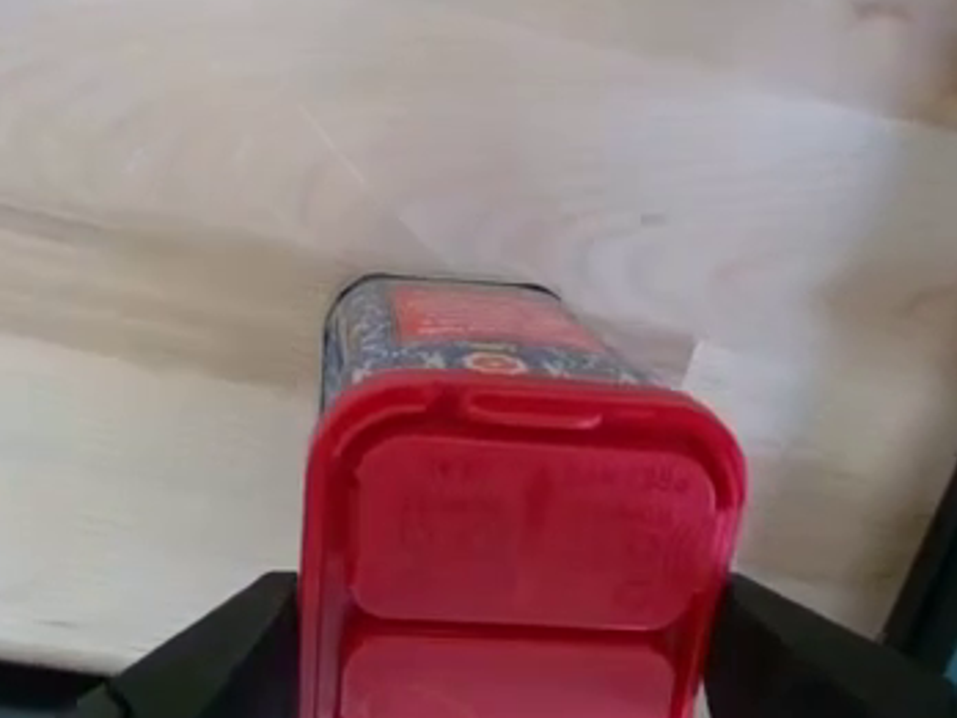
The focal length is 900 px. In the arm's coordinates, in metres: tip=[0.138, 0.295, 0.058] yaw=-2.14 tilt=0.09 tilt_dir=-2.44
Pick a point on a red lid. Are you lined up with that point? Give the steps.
Red lid: at (523, 499)
Spot straight below the gripper: (511, 615)
Offset right in the image ≈ -0.001 m
Offset up in the image ≈ 0.020 m
Image right, in the arm's axes = (cos(yaw), sin(yaw)) = (cos(-2.14), sin(-2.14)) = (-0.539, -0.842)
Image up, in the arm's axes = (-sin(yaw), cos(yaw)) = (0.842, -0.539)
Move = offset right × image right + offset up × image up = -0.001 × (-0.539, -0.842) + 0.020 × (0.842, -0.539) = (0.017, -0.010) m
Goal = tip + move = (0.138, 0.295) + (0.017, -0.010) = (0.155, 0.285) m
Length of the move = √(0.017² + (-0.010)²) = 0.01972 m
Lined up (within 0.02 m)? 0.01972 < 0.02, so yes
